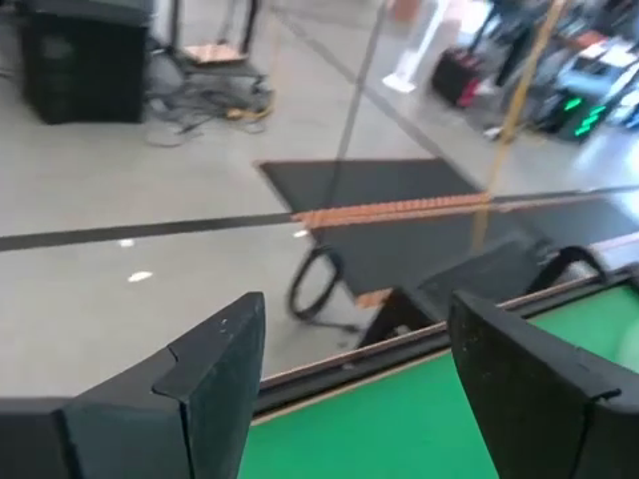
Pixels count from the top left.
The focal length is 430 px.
Let me know the depth of the spot at pixel (x=597, y=105).
A: 13.7 feet
B: 8.8 feet
A
dist the spot at pixel (x=473, y=36) to the spot at pixel (x=354, y=305)?
A: 11.8 feet
B: 23.8 feet
C: 5.9 feet
A
Find the depth of the spot at pixel (x=149, y=101).
A: 3.7 feet
B: 7.9 feet
B
Let me know whether the spot at pixel (x=473, y=36) is farther from the camera than 9 feet.
A: No
B: Yes
B
From where this photo was taken, how far away is the spot at pixel (x=561, y=145)?
A: 4.7 feet
B: 2.8 feet
C: 13.2 feet
D: 7.9 feet
C
distance camera the spot at pixel (x=312, y=72)
A: 12.0 feet
B: 24.7 feet
C: 5.8 feet
A
How far apart are the spot at pixel (x=417, y=84) and the spot at pixel (x=149, y=101) in real space, point to point?
A: 15.0 feet
B: 8.9 feet
B
depth of the spot at pixel (x=417, y=84) relative to the spot at pixel (x=354, y=305), how much more
A: 14.5 feet
B: 45.5 feet
C: 25.7 feet
D: 8.2 feet
D
